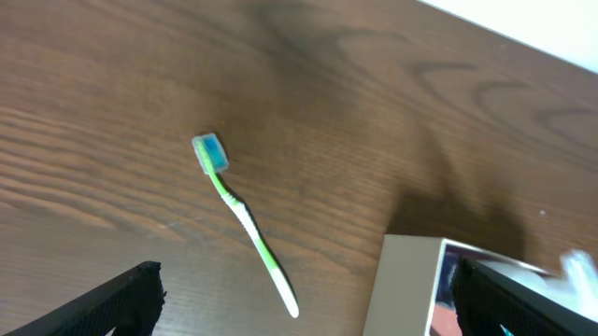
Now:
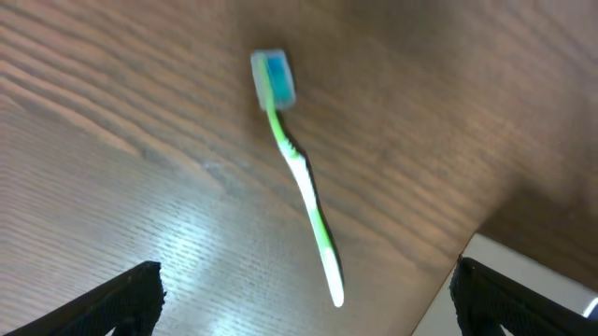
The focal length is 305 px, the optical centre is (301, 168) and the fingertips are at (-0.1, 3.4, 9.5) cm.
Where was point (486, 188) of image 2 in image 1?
[381, 199]
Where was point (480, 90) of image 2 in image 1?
[356, 134]
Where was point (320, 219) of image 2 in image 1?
[265, 248]
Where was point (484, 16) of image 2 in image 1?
[344, 89]
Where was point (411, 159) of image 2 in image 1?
[322, 189]
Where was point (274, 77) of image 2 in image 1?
[210, 151]
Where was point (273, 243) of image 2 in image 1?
[232, 276]
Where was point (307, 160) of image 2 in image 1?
[246, 204]
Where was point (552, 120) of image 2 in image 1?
[411, 145]
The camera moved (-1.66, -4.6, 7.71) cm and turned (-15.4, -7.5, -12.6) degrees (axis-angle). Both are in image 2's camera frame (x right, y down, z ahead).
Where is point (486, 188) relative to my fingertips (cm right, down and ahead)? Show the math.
Match in image 1: (381, 199)
Lens distortion: small
With the camera's turn undone = (381, 199) rotated by (15.4, 7.5, 12.6) degrees = (425, 139)
Parallax in x = 425 - 486 = -61 px
Pixels from centre = 425 - 301 = 124 px
Depth = (focal length * move right - pixels from centre * move ahead) / parallax = (305 * (-1.66) - 124 * 7.71) / (-61) = (-506.3 - 956.04) / (-61) = -1462.34 / (-61) = 24.0 cm
Right of the camera: about 14.8 cm
Down from the camera: about 1.5 cm
From the fingertips = (right, down, depth) - fingertips = (14.8, 1.5, 24.0) - (-0.1, 3.4, 9.5) = (14.9, -1.9, 14.5) cm
Would closing now pinch that exact spot? no
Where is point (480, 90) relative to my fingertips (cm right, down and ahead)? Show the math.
Match in image 1: (356, 134)
Lens distortion: small
With the camera's turn undone = (356, 134) rotated by (15.4, 7.5, 12.6) degrees = (420, 63)
Parallax in x = 420 - 480 = -60 px
Pixels from centre = 420 - 301 = 119 px
Depth = (focal length * move right - pixels from centre * move ahead) / parallax = (305 * (-1.66) - 119 * 7.71) / (-60) = (-506.3 - 917.49) / (-60) = -1423.79 / (-60) = 23.7 cm
Right of the camera: about 14.1 cm
Down from the camera: about -6.2 cm
From the fingertips = (right, down, depth) - fingertips = (14.1, -6.2, 23.7) - (-0.1, 3.4, 9.5) = (14.2, -9.6, 14.2) cm
Would closing now pinch that exact spot? no
